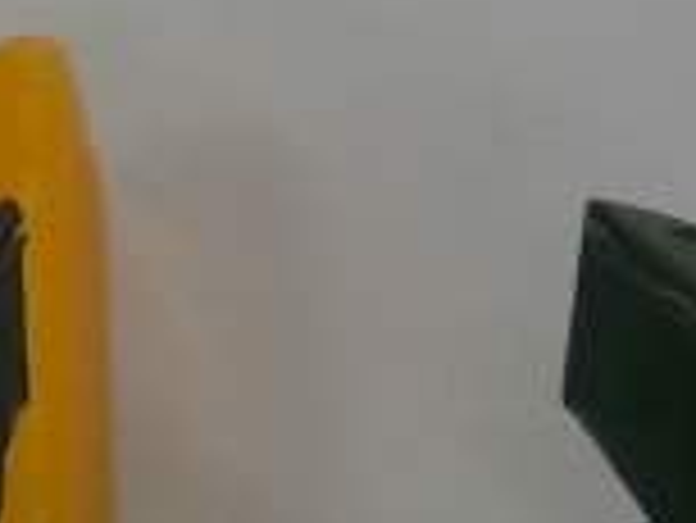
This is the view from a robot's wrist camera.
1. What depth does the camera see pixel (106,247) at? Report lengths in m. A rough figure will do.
0.22 metres
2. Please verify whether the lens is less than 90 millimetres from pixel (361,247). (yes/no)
No
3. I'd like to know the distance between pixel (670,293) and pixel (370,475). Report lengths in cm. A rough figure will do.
13 centimetres
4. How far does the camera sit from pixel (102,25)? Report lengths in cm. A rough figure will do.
24 centimetres
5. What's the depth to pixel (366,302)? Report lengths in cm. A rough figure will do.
22 centimetres
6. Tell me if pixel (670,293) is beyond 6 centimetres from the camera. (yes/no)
Yes
